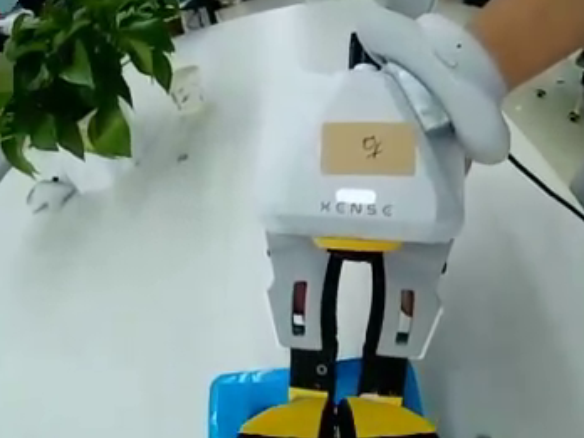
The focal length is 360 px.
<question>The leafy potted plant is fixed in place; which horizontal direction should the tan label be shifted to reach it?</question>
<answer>Left.</answer>
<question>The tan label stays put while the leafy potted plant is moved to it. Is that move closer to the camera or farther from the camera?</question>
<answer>Closer.</answer>
